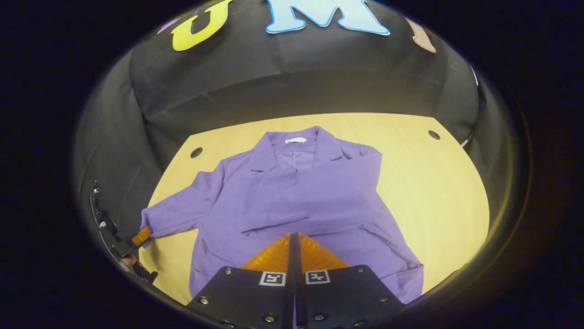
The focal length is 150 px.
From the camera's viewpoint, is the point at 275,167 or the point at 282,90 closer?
the point at 275,167

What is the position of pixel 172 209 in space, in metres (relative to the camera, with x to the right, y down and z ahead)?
(-0.165, 0.065, 0.141)

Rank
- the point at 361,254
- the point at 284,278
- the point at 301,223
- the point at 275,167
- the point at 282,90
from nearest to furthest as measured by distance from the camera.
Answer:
the point at 284,278
the point at 361,254
the point at 301,223
the point at 275,167
the point at 282,90

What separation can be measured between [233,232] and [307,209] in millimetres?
75

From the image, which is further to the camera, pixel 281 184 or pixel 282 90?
pixel 282 90

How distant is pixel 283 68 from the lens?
0.181 meters

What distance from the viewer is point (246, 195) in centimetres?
14.6

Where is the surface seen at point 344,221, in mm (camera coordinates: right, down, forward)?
(44, 51, 110)

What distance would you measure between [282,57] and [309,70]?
0.050 meters

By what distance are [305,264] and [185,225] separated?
0.146 meters

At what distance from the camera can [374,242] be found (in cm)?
9.2

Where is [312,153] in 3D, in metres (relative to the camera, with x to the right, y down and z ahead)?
(0.025, -0.021, 0.178)

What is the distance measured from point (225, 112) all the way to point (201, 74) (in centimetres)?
10.7

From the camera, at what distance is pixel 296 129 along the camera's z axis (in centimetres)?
22.9

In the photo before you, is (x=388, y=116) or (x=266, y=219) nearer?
(x=266, y=219)

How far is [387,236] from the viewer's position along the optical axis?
91mm

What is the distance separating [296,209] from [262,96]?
0.717 feet

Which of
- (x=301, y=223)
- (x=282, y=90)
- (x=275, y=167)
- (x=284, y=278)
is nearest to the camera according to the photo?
(x=284, y=278)

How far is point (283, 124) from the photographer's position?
246 millimetres

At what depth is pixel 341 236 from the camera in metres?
0.104

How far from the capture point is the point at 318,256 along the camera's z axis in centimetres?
8.0

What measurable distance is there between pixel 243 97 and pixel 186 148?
6.81 inches

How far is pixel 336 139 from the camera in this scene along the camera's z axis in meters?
0.178
